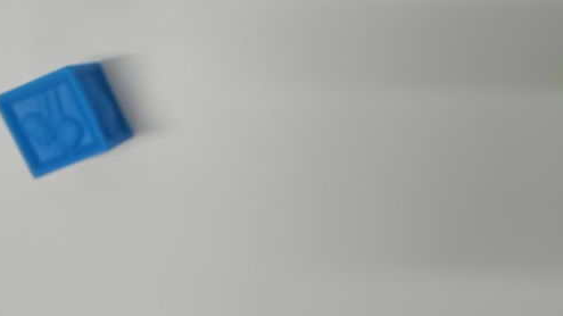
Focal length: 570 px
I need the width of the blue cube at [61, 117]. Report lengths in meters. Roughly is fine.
0.07m.
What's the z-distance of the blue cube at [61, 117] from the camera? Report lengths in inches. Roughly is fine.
14in.
